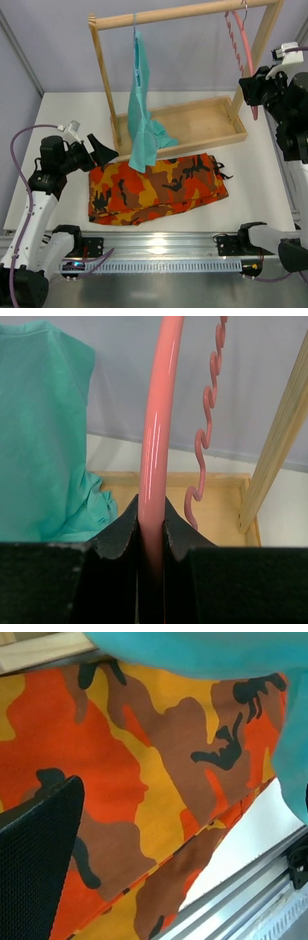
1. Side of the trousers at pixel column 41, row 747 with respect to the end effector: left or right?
left
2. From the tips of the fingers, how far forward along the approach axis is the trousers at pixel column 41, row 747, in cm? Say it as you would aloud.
ten centimetres
